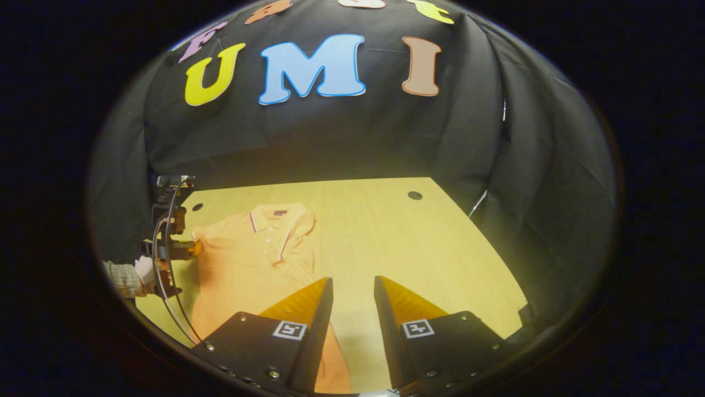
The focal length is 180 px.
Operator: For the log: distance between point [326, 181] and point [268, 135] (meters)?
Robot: Around 0.302m.
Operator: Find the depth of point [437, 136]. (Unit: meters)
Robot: Around 0.573m.
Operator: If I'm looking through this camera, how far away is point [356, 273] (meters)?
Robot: Around 0.324m.
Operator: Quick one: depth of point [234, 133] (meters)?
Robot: Around 0.495m.
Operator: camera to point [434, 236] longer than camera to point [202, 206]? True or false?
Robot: False.
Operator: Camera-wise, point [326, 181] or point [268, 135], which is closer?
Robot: Point [268, 135].
